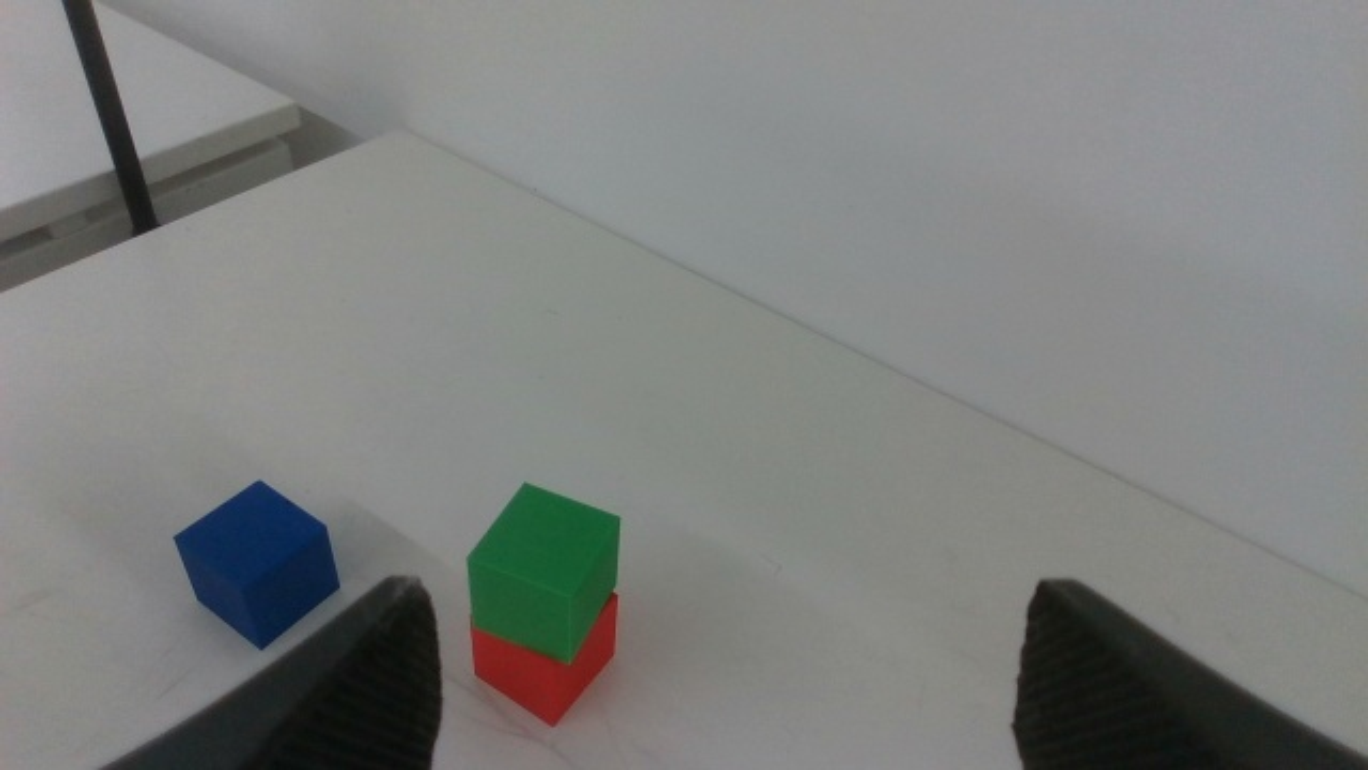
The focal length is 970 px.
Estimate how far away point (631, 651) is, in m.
0.50
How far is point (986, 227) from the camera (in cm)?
59.5
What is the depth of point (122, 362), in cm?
62.2
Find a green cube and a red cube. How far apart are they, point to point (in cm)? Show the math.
Green cube: pixel (543, 557), depth ≈ 42.1 cm
Red cube: pixel (543, 683), depth ≈ 45.2 cm
Difference across the image ≈ 6.4 cm
Depth difference = 45.2 - 42.1 = 3.1 cm
Total distance = √(difference across the image² + depth difference²) = √(6.4² + 3.1²) = 7.1 cm
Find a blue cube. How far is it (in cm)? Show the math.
Position in the image: (253, 548)
Opposite edges: (204, 603), (314, 518)
Size in pixels = √((314 - 204)² + (603 - 518)²) = 139 px
Actual size ≈ 7.1 cm
Distance from the camera = focal length · actual size / size in pixels = 970 · 7.1 / 139 = 49.5 cm
